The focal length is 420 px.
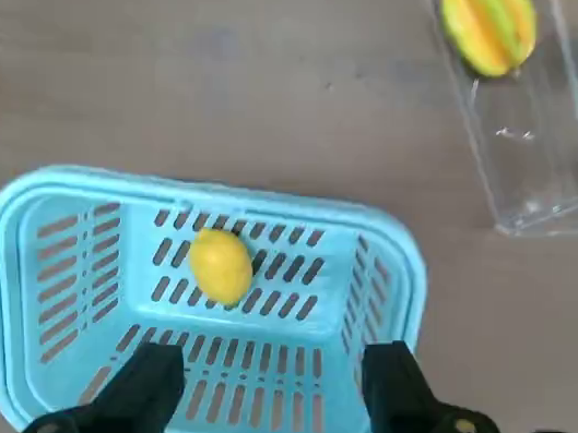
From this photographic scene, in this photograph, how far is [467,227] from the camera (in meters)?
0.49

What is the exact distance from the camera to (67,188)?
317mm

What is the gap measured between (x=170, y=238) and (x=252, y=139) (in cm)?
15.3

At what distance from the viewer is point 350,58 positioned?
17.74 inches

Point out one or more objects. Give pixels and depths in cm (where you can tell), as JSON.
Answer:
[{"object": "clear acrylic rack", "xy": [517, 165]}, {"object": "small round yellow fruit", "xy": [221, 264], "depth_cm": 45.9}, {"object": "light blue slotted plastic basket", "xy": [14, 313], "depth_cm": 35.0}]

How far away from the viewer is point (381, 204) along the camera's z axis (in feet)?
1.60

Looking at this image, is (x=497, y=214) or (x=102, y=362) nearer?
(x=102, y=362)

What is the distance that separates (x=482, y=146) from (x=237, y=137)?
27.4 cm

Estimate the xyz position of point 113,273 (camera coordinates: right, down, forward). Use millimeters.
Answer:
(-205, 67, 499)

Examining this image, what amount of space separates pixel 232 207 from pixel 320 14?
25.3 centimetres

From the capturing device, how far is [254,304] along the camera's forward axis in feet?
1.70

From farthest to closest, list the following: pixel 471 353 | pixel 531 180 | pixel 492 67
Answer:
1. pixel 471 353
2. pixel 531 180
3. pixel 492 67

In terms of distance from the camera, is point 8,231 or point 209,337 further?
point 209,337

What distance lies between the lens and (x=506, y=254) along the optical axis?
492 mm

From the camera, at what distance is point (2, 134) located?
491mm

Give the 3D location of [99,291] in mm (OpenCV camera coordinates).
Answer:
(-209, 83, 472)

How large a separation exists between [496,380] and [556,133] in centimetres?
31.4

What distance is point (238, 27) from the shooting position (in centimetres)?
44.9
